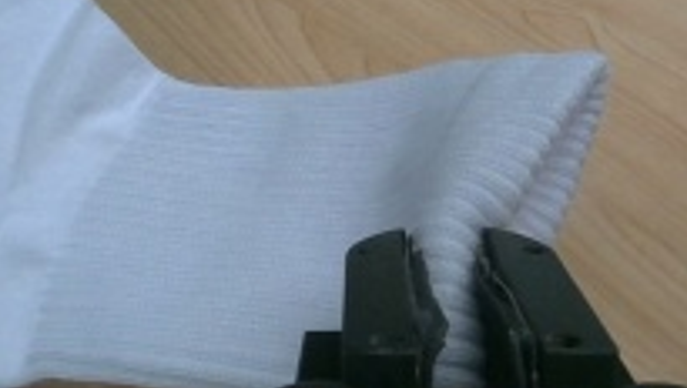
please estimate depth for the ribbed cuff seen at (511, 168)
roughly 4.1 inches
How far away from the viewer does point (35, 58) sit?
roughly 6.9 inches
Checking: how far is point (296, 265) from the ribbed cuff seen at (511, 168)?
roughly 1.4 inches
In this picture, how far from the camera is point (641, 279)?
roughly 7.3 inches
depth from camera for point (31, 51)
roughly 7.0 inches
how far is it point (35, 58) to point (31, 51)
roughly 0.1 inches
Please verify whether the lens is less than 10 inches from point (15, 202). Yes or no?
yes
